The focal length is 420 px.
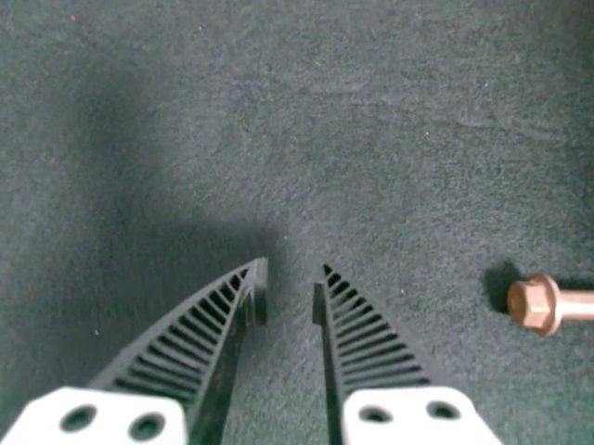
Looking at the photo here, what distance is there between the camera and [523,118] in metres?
0.166

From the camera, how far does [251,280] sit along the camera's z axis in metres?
0.119

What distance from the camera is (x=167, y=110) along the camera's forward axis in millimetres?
176

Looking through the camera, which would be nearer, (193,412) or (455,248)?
(193,412)

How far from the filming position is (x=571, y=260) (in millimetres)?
149

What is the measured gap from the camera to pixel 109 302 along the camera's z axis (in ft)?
0.510

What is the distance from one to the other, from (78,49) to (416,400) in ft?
0.632

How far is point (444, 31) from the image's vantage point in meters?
0.179

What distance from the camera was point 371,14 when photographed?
18.2 centimetres

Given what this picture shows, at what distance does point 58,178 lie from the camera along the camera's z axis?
170 mm

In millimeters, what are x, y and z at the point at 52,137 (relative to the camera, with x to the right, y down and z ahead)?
(-98, -33, 176)

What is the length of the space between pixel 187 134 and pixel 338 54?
2.81 inches

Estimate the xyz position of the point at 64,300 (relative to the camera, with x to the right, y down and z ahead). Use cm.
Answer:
(-8.3, 3.1, 15.7)

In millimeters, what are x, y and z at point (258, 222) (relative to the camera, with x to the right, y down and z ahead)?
(-11, 2, 160)

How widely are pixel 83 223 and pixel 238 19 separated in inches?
4.26

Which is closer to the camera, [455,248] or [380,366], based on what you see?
[380,366]

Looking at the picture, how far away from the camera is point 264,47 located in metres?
0.181

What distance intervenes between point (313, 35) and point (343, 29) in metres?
0.013

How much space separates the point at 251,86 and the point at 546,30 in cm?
12.5

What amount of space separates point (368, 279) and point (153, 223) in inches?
3.30
